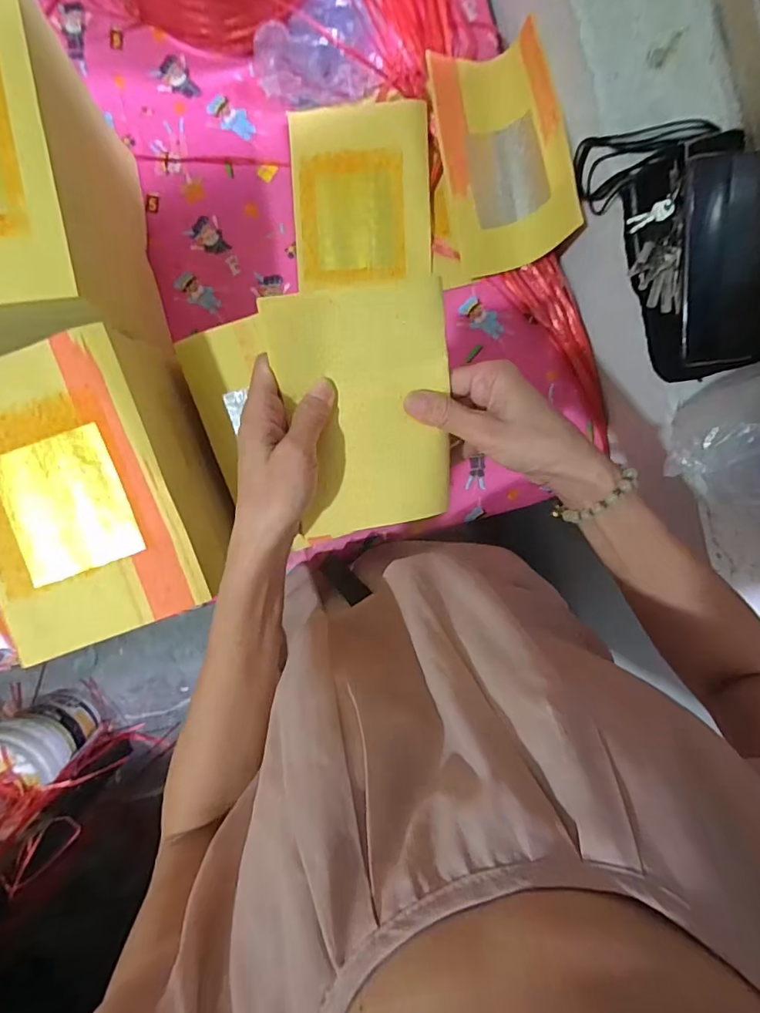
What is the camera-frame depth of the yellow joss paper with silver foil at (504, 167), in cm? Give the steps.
Opposite edges: (436, 54), (480, 279)
Physical size across the view ≈ 25.7 cm
Size in the image = √((480 − 436)² + (279 − 54)²) = 229 px
Focal length ≈ 500 px
Distance from the camera = focal length × physical size ÷ size in the image = 500 × 25.7 ÷ 229 = 56.1 cm
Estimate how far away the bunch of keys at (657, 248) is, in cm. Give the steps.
Opposite edges: (672, 186), (678, 312)
Physical size across the view ≈ 11.5 cm
Size in the image = √((678 − 672)² + (312 − 186)²) = 126 px
Distance from the camera = focal length × physical size ÷ size in the image = 500 × 11.5 ÷ 126 = 45.6 cm
